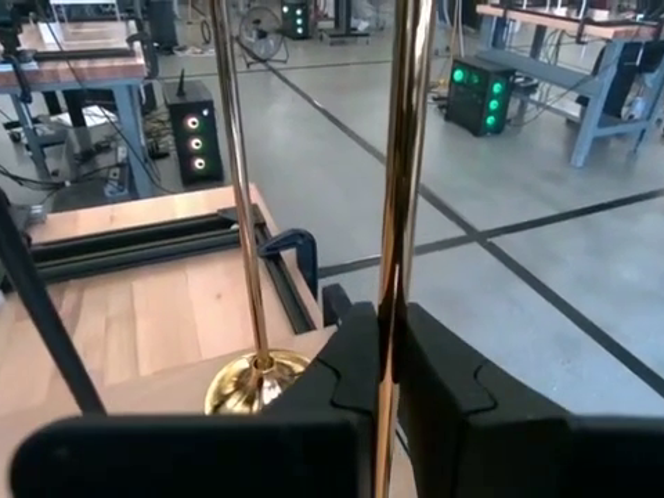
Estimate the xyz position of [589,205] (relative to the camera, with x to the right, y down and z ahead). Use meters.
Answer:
(1.461, -0.247, 2.472)

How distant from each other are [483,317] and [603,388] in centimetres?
46.1

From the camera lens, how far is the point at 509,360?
5.050 ft

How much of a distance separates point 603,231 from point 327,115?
2.297m

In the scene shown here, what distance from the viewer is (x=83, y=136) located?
8.848 feet

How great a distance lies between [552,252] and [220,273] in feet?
6.308

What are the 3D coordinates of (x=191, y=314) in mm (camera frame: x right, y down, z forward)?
(-161, 75, 522)

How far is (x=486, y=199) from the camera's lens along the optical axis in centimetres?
253.7

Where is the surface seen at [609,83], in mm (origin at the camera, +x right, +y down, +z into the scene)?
(1705, -1015, 2667)

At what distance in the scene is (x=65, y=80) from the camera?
1539mm

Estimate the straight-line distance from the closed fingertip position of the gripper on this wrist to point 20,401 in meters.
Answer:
0.453

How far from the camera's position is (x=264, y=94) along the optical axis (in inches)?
165.94

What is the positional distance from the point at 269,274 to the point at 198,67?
4.560 m

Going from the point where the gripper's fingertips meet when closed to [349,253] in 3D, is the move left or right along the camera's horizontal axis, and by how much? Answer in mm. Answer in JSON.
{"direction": "right", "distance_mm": 68}

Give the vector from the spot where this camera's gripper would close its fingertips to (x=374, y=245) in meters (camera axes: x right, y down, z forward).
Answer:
(0.188, -0.035, 2.019)

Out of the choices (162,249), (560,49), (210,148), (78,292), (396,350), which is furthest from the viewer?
(560,49)

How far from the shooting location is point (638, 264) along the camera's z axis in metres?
2.000

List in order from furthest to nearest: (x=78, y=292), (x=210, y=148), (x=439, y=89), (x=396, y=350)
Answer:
1. (x=439, y=89)
2. (x=210, y=148)
3. (x=78, y=292)
4. (x=396, y=350)

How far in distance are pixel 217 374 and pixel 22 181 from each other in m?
2.342

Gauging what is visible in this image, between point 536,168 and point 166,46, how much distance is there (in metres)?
4.122

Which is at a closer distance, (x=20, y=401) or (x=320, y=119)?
(x=20, y=401)

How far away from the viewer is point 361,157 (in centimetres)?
300.0

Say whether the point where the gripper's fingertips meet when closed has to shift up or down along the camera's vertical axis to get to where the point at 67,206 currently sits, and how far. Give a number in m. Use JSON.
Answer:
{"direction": "up", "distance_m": 0.199}

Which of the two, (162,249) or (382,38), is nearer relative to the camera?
(162,249)

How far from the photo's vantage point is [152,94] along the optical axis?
10.766 ft

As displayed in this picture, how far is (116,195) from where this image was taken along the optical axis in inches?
79.75

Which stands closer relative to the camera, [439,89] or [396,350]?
[396,350]
